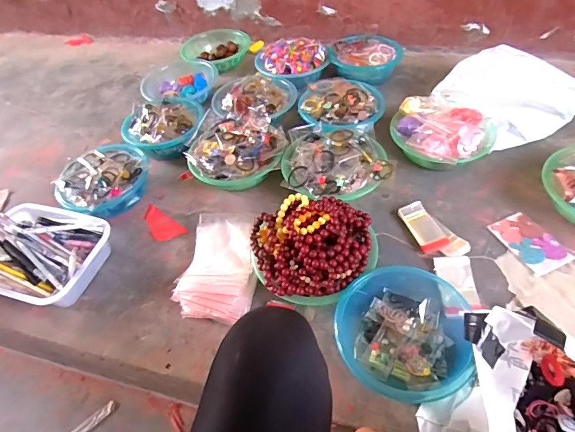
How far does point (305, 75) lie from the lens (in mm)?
1187

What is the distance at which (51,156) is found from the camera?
1141 mm

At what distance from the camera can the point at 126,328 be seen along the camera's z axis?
77.1 centimetres

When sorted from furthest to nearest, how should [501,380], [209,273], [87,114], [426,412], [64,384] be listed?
[87,114]
[64,384]
[209,273]
[426,412]
[501,380]

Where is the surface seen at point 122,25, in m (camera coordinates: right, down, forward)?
(-0.650, -0.750, 1.559)

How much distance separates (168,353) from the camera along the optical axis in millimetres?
729

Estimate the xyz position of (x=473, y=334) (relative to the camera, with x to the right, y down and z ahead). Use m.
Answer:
(0.229, 0.146, 0.486)

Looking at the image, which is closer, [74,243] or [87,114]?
[74,243]

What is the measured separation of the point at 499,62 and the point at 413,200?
0.527m

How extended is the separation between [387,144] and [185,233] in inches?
21.78

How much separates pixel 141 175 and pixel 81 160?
6.25 inches

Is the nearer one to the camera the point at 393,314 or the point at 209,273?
the point at 393,314

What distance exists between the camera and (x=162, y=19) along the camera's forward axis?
60.17 inches

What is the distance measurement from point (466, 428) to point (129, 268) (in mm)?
706

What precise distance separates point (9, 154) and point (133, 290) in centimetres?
67.7

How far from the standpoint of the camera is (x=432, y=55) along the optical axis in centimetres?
132.3

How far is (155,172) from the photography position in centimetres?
105.3

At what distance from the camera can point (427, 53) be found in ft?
4.371

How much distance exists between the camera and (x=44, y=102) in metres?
1.348

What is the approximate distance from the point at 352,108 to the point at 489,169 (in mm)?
364

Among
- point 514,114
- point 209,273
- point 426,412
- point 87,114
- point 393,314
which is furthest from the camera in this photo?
point 87,114

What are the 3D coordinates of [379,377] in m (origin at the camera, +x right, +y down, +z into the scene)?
(0.149, 0.260, 0.639)

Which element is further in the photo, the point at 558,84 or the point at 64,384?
the point at 558,84
